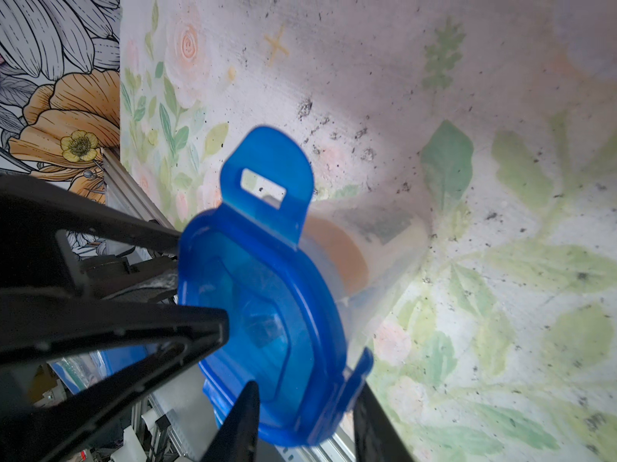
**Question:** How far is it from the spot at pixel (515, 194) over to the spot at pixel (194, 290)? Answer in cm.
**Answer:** 18.4 cm.

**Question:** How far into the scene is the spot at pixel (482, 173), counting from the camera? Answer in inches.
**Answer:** 6.5 in.

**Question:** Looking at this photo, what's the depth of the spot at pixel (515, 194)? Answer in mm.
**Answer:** 158 mm.

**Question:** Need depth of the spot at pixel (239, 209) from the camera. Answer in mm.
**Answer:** 85 mm.

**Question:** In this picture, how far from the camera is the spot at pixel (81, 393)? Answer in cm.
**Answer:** 8.6 cm.

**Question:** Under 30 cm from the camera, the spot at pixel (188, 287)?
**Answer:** Yes.

